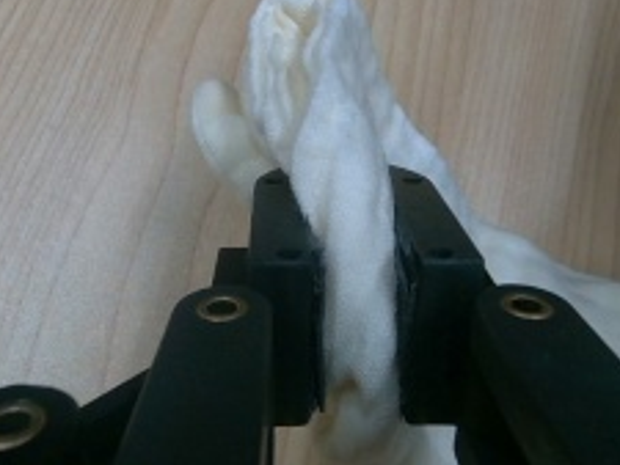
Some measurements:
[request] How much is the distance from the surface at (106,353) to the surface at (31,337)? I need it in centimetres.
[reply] Around 1.7 cm
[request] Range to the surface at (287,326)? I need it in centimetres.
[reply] Around 8.4 cm
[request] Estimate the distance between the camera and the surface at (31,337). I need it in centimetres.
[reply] Around 12.9 cm
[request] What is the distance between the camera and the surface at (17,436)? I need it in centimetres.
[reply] Around 5.9 cm
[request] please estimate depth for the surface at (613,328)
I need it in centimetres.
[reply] Around 12.9 cm
